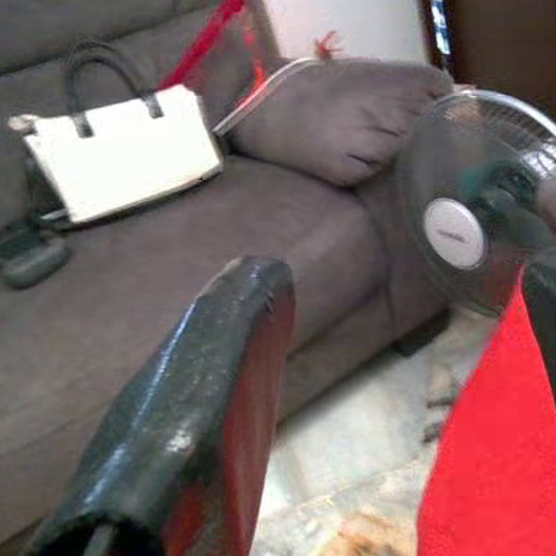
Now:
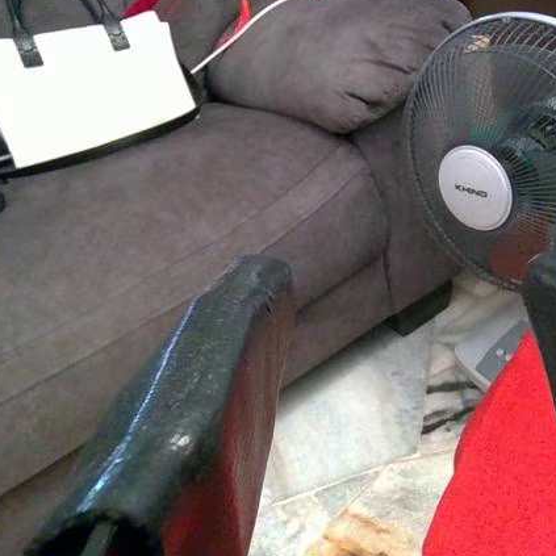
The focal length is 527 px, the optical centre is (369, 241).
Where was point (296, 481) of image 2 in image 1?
[314, 487]
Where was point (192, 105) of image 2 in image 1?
[217, 162]
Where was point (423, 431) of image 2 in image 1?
[424, 441]
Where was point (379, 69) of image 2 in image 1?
[373, 133]
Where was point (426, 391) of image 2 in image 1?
[426, 405]
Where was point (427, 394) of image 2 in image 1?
[428, 409]
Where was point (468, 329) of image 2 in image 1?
[463, 350]
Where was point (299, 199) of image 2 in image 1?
[310, 244]
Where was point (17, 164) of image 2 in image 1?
[74, 219]
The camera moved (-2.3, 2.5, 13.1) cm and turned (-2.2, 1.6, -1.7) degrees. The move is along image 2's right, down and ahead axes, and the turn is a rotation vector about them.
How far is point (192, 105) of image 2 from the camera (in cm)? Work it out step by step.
In image 1: (217, 162)
Lens distortion: small
Without the rotation = (217, 162) rotated by (2.2, -1.6, 1.7) degrees = (203, 136)
Shift in y = 136 - 105 = 31 px
Pixels from centre = 136 - 241 = -105 px
Depth = (focal length · move down - pixels from centre · move ahead) / shift = (527 · 2.5 - (-105) · 13.1) / 31 = (1317.5 - (-1375.5)) / 31 = 2693 / 31 = 86.9 cm
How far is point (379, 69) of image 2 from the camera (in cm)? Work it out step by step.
In image 1: (373, 133)
Lens distortion: small
Without the rotation = (373, 133) rotated by (2.2, -1.6, 1.7) degrees = (362, 112)
Shift in y = 112 - 69 = 43 px
Pixels from centre = 112 - 241 = -129 px
Depth = (focal length · move down - pixels from centre · move ahead) / shift = (527 · 2.5 - (-129) · 13.1) / 43 = (1317.5 - (-1689.9)) / 43 = 3007.4 / 43 = 69.9 cm
